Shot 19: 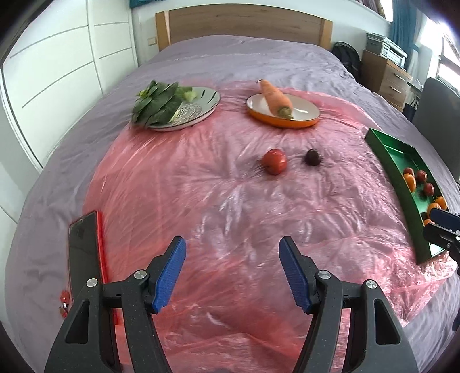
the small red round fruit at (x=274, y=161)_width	3.6 cm
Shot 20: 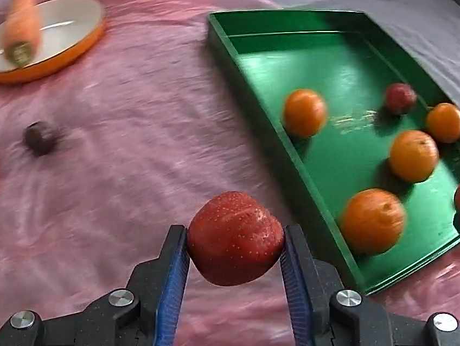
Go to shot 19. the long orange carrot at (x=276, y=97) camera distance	31.1 cm
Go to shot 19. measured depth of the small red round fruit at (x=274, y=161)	22.6 cm
